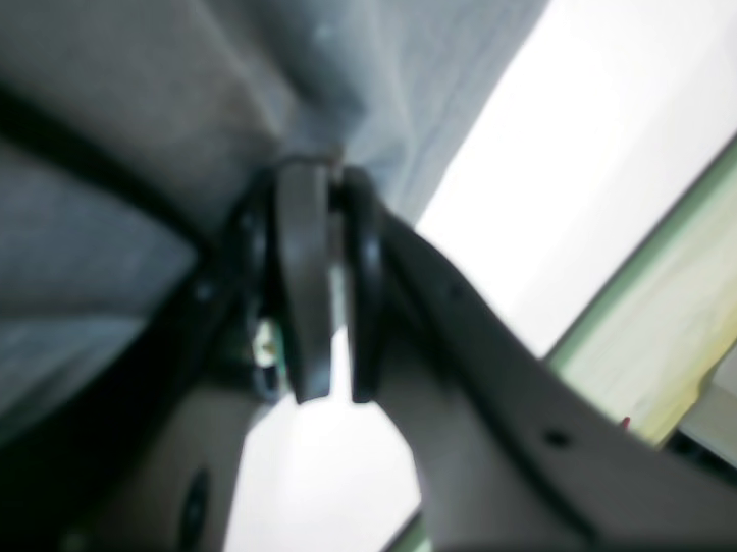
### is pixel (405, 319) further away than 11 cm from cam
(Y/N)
N

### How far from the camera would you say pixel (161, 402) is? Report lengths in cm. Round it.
6 cm

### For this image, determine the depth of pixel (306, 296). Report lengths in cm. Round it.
9 cm

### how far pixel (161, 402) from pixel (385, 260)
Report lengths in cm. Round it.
4 cm

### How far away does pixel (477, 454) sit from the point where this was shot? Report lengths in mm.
67 mm

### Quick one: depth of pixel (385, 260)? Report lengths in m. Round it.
0.09 m

